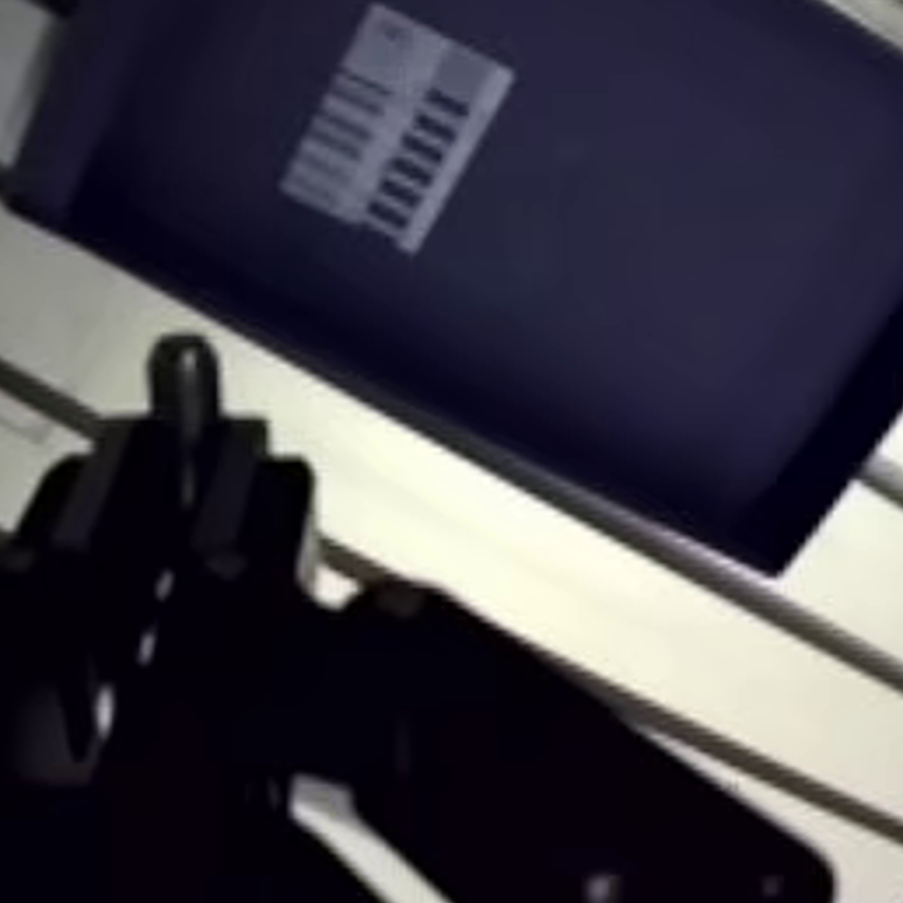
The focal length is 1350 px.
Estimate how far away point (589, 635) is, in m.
0.372
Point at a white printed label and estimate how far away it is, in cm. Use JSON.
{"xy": [411, 96], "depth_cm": 30.3}
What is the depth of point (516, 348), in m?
0.327
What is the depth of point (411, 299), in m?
0.323
